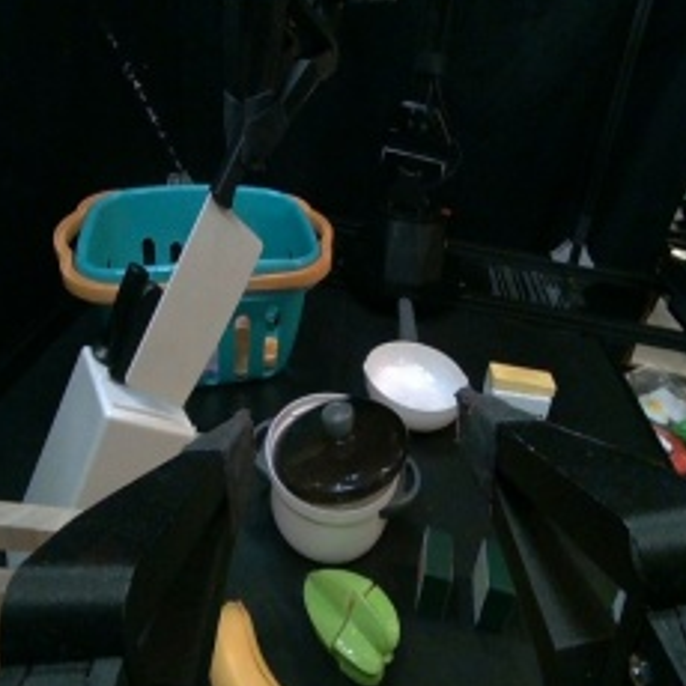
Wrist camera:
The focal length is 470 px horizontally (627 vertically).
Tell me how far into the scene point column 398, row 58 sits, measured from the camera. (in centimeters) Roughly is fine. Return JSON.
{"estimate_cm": 76}
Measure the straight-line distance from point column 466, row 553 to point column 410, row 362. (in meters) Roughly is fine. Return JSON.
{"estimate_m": 0.21}
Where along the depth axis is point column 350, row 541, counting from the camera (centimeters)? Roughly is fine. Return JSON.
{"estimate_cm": 36}
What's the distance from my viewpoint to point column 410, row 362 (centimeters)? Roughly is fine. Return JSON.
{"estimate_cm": 57}
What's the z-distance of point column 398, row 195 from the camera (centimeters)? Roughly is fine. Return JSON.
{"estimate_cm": 68}
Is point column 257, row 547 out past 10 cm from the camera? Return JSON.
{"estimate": true}
